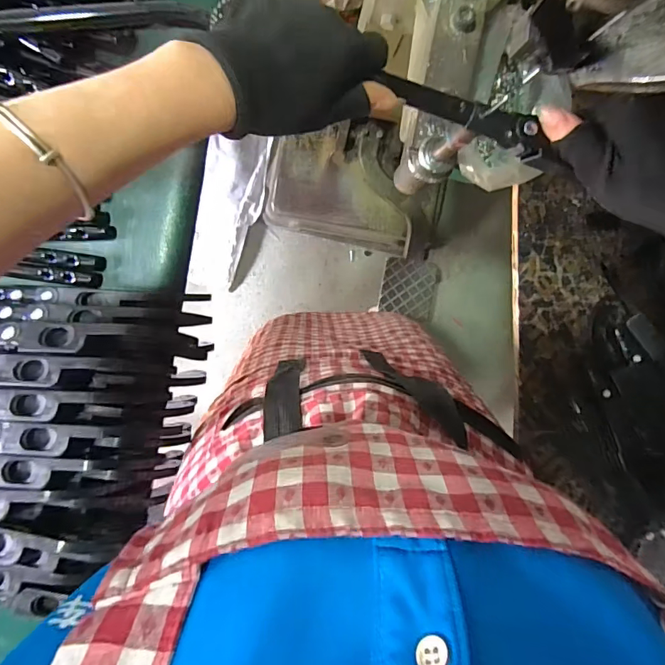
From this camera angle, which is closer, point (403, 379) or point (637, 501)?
point (403, 379)

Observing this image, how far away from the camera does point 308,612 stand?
159mm

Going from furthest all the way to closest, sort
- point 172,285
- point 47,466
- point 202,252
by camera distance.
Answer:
point 202,252 > point 172,285 > point 47,466

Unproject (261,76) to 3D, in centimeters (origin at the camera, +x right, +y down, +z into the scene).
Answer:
(-3.9, -14.2, 23.1)

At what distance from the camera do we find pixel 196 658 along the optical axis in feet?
0.491

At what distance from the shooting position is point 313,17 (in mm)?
234

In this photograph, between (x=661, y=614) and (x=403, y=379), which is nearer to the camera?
(x=661, y=614)

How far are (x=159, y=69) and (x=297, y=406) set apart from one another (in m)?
0.268

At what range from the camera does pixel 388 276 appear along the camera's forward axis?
1.129 m

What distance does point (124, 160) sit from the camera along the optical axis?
22.2 centimetres

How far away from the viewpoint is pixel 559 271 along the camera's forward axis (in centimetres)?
54.0

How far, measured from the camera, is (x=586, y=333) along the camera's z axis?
0.544m

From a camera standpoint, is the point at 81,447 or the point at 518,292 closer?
the point at 81,447

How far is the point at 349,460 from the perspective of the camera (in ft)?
0.693

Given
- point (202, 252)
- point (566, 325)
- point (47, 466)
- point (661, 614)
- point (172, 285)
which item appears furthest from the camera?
point (202, 252)

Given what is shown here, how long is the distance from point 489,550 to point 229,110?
0.237 m

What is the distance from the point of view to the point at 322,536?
173 millimetres

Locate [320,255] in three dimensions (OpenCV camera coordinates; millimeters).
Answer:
(-31, -223, 1232)

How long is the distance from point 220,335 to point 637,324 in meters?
0.952

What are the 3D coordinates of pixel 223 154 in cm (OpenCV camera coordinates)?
(-27.3, -45.1, 107.8)

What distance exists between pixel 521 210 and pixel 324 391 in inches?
13.17

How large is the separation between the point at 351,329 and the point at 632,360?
40.9 centimetres

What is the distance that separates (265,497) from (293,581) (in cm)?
3.3
